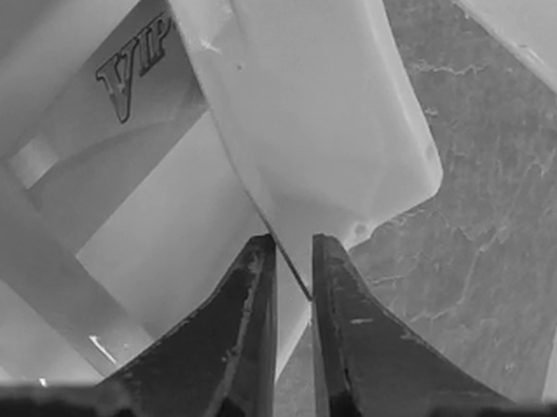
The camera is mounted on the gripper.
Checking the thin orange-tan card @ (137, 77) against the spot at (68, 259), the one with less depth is the spot at (68, 259).
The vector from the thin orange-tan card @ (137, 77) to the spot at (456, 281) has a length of 14.0in.
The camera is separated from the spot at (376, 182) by 10.1in.
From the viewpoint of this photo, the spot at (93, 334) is 5.4in away.
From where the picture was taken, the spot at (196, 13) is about 8.0in away.
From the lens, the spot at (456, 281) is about 19.7in away.
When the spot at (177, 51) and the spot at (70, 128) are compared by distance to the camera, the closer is the spot at (70, 128).
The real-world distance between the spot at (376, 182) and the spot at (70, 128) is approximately 4.6in.
